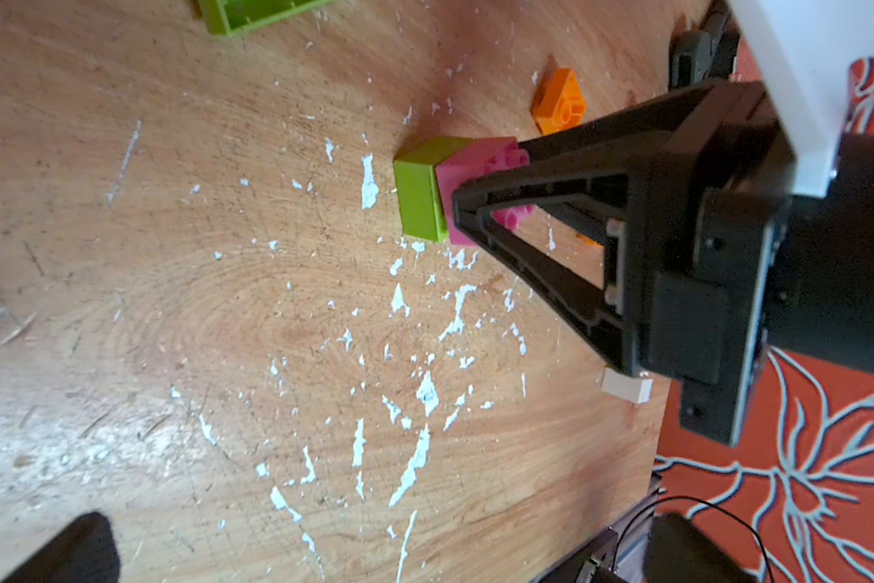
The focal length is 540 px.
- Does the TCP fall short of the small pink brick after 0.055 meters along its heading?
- Yes
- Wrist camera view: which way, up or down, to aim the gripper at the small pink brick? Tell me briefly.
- Up, toward the small pink brick.
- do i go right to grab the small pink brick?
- Yes
